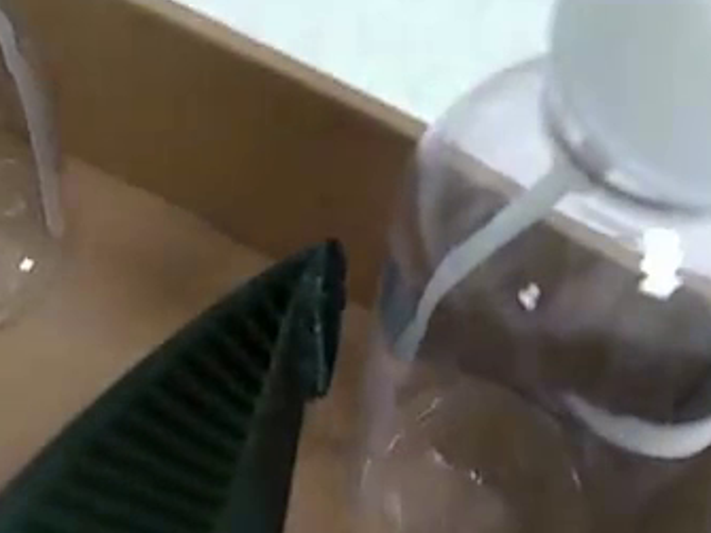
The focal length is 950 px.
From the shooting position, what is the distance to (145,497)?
9.5cm

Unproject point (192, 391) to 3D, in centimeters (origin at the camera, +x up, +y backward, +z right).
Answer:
(-1.3, -10.7, -1.8)

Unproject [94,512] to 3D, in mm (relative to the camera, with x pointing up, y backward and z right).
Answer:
(-22, -92, -24)

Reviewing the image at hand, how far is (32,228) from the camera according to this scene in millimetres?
206

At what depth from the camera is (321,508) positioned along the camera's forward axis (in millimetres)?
187

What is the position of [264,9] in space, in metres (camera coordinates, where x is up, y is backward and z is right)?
(0.070, -0.259, -0.025)

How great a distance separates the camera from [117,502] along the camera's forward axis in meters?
0.09

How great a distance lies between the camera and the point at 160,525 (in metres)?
0.09

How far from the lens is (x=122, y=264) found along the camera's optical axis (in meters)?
0.21

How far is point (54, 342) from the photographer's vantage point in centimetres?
19.8

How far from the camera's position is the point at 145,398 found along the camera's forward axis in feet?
0.34

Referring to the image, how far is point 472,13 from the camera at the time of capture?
0.26 metres
